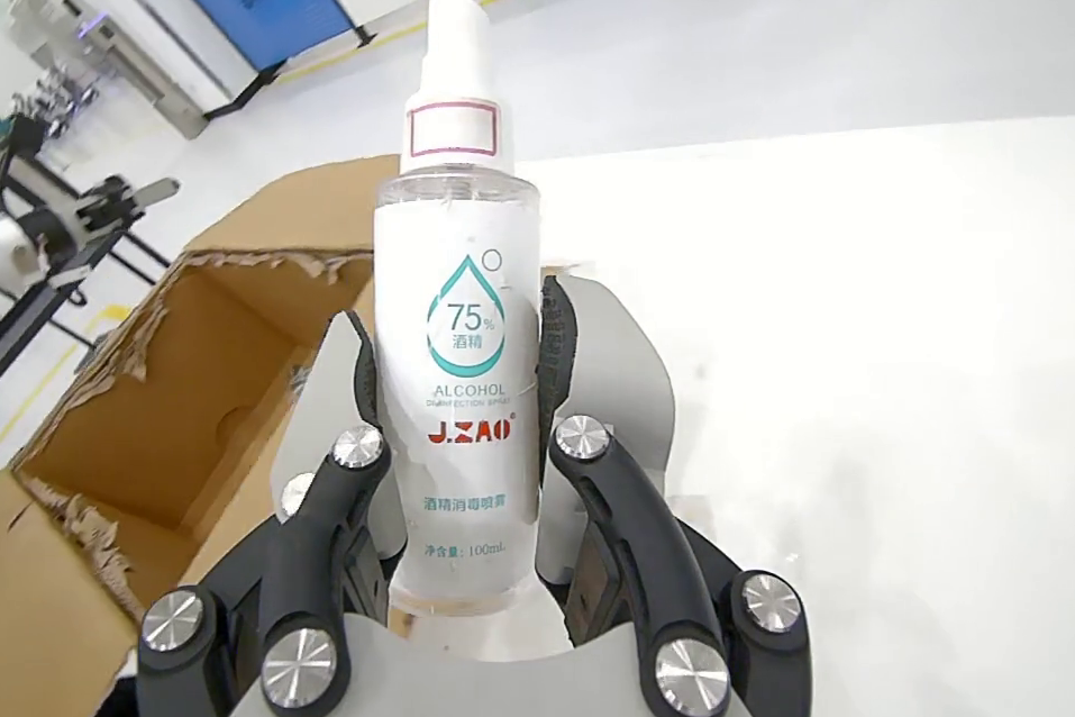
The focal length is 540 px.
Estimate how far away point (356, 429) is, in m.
0.094
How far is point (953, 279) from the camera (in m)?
0.313
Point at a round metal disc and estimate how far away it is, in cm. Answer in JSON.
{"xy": [693, 678], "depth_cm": 5.7}
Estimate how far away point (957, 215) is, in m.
0.334
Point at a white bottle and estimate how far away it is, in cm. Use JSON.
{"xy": [458, 228], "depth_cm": 10.8}
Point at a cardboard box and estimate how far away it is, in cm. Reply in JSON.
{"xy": [144, 475], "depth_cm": 48.7}
